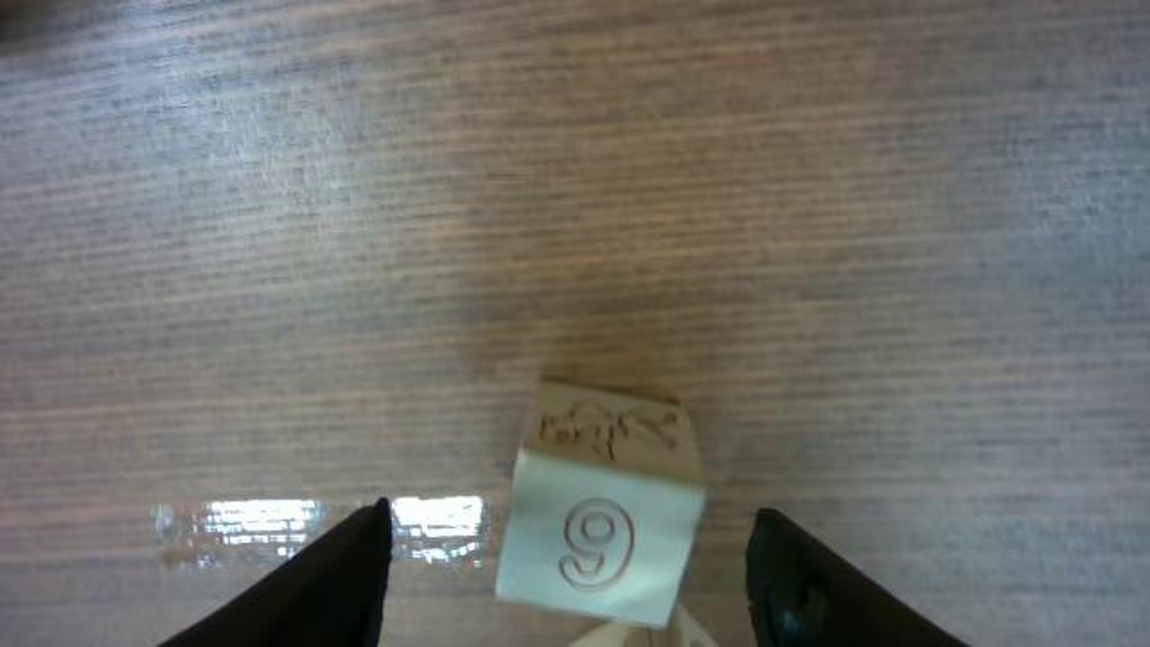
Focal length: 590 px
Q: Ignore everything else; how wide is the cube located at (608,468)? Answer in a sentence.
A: From the image, the width of the cube located at (608,468) is estimated at 2.9 centimeters.
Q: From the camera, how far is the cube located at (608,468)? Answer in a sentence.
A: Relative to the camera, the cube located at (608,468) sits at a depth of 9.0 centimeters.
